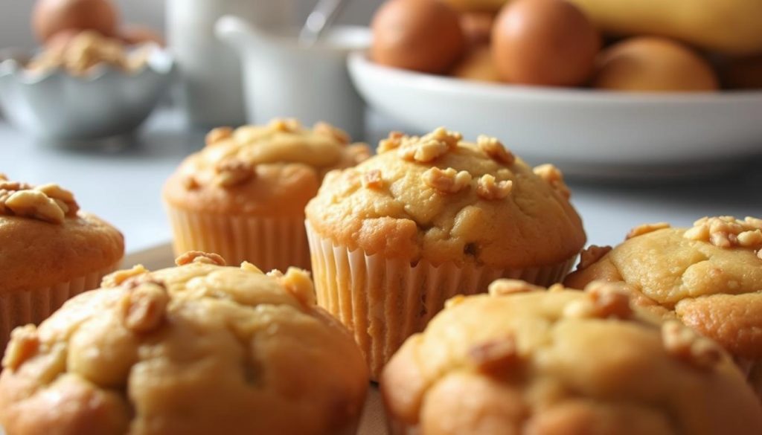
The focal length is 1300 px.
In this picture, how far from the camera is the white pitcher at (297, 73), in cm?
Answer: About 58.7 cm from the camera.
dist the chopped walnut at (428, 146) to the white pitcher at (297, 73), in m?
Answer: I'd say 0.247 m.
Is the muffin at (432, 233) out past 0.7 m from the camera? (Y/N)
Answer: N
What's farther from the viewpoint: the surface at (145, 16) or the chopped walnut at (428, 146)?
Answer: The surface at (145, 16) is the farther one.
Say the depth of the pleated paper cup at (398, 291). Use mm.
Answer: 351 mm from the camera.
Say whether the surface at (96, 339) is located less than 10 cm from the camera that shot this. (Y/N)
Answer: N
